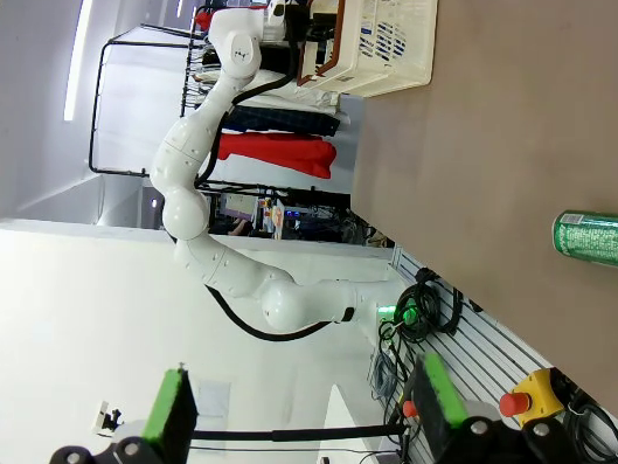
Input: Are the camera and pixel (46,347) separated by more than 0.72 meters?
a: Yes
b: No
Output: a: Yes
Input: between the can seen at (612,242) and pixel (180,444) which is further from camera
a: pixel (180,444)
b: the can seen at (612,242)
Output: b: the can seen at (612,242)
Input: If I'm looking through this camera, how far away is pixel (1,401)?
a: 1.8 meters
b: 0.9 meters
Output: a: 1.8 meters
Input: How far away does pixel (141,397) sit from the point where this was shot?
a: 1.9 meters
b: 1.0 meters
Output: a: 1.9 meters
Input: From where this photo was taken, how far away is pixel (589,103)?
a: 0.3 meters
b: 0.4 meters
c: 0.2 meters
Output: b: 0.4 meters
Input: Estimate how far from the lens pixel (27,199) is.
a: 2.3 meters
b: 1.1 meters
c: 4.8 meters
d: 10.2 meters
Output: a: 2.3 meters
